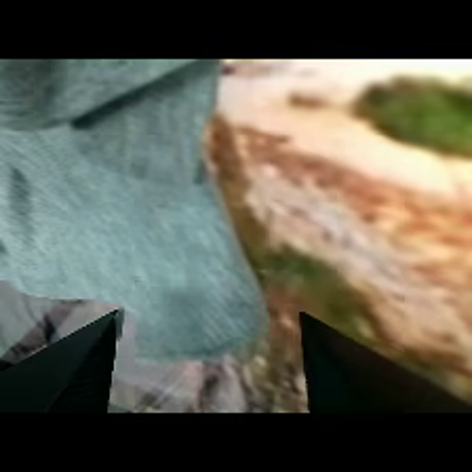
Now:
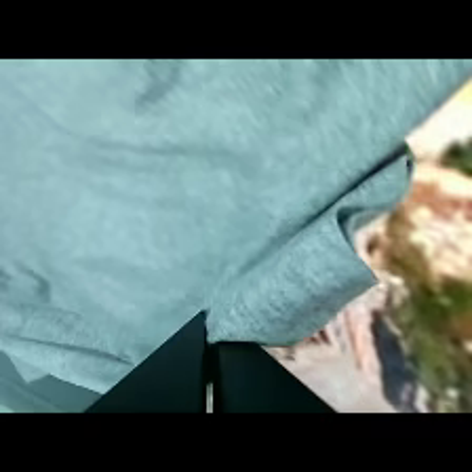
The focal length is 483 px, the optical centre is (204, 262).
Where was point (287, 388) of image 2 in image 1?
on the gripper
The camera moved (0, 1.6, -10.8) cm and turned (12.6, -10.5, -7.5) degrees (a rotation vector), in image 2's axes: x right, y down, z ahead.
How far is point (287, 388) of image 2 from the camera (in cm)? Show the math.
In image 1: it moves with the camera, so can't triangulate
Depth by eye ≈ 15.0 cm
